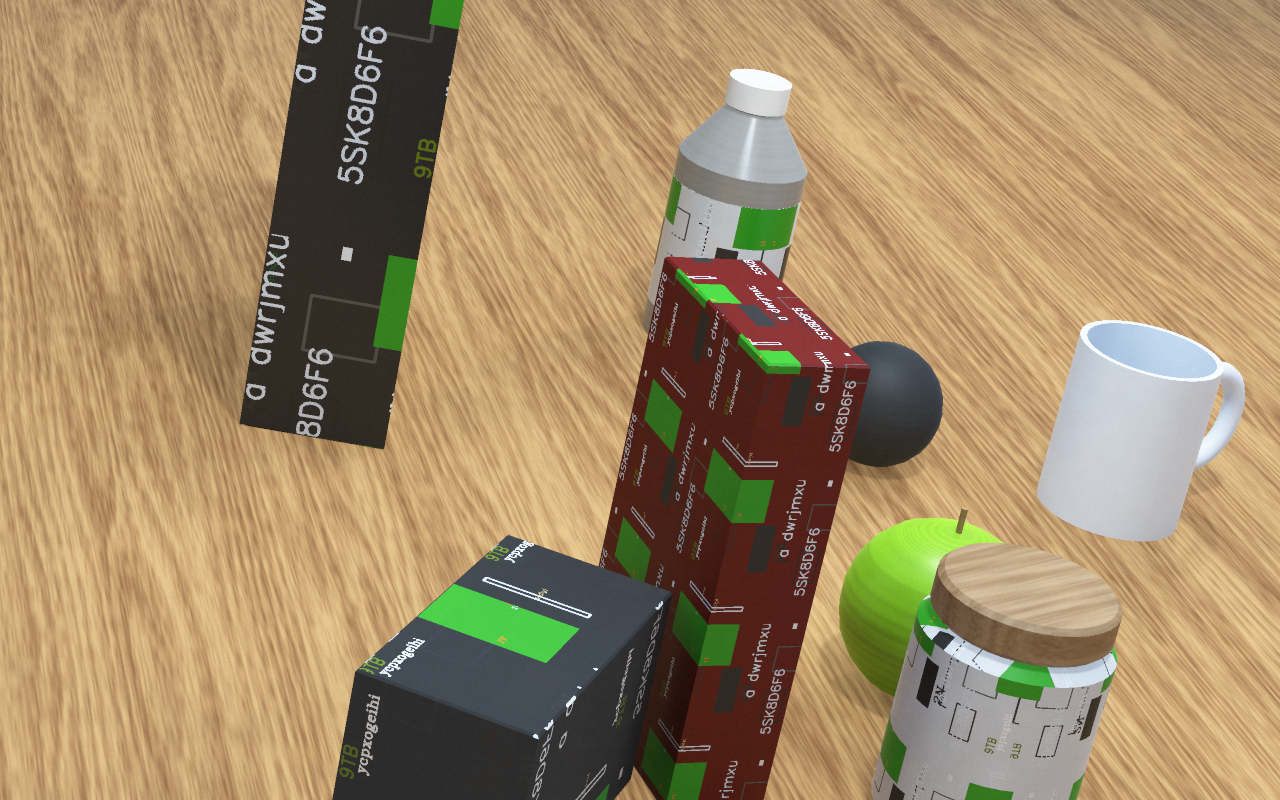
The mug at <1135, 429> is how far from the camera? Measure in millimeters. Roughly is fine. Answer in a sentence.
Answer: In this image, the depth of the mug at <1135, 429> is roughly 1256 millimeters.
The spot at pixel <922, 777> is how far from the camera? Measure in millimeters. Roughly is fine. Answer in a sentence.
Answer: In this image, the depth of the spot at pixel <922, 777> is roughly 984 millimeters.
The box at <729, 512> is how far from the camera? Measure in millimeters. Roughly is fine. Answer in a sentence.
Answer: In this image, the depth of the box at <729, 512> is roughly 944 millimeters.
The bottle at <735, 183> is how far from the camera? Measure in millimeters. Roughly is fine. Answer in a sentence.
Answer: In this image, the depth of the bottle at <735, 183> is roughly 1343 millimeters.
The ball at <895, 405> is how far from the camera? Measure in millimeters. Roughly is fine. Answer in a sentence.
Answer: In this image, the depth of the ball at <895, 405> is roughly 1263 millimeters.
